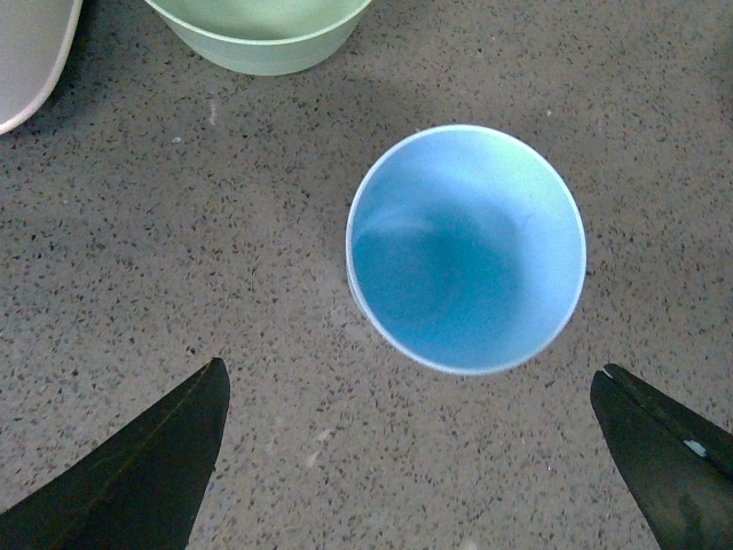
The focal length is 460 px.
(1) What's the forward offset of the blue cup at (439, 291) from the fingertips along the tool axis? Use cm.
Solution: approximately 10.9 cm
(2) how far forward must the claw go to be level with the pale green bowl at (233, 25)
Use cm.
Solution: approximately 17.5 cm
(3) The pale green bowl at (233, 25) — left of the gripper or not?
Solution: yes
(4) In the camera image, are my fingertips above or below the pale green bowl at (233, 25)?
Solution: below
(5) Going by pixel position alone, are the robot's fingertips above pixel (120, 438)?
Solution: yes
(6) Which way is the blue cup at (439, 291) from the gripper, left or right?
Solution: right
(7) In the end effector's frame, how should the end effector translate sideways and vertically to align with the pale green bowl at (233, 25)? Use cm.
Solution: 7.3 cm left / 6.7 cm up
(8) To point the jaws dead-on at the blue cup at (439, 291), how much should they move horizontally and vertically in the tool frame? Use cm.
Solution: 2.6 cm right / 4.4 cm down
